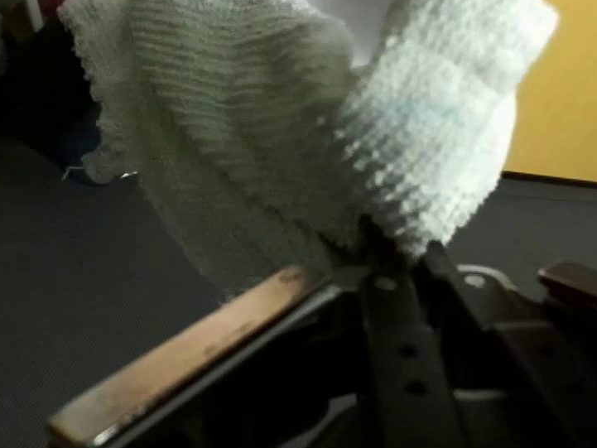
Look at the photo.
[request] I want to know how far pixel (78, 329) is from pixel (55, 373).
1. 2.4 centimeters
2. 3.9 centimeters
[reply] 2.
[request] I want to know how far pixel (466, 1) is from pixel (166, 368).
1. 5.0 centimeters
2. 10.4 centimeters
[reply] 2.
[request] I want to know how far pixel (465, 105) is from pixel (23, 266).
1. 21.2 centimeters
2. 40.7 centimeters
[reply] 2.
